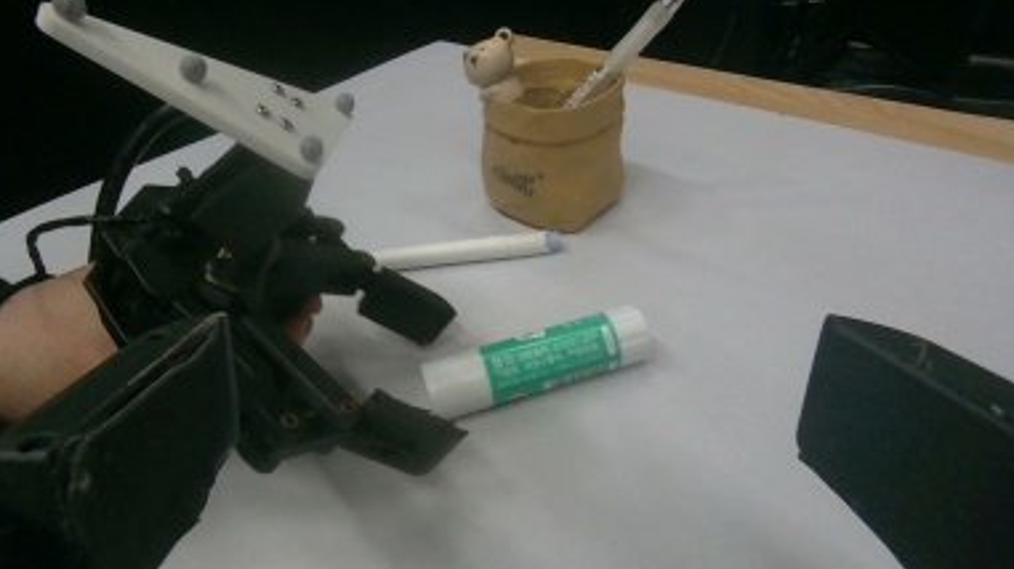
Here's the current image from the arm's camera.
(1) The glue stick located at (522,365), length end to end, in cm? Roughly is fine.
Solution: roughly 9 cm
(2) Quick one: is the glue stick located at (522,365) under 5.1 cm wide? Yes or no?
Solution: yes
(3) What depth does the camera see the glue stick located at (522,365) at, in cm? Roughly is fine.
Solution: roughly 24 cm
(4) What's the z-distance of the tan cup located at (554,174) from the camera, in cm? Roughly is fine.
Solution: roughly 31 cm
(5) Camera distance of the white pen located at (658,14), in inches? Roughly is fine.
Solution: roughly 11 in
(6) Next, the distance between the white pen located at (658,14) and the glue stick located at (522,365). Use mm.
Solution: roughly 187 mm
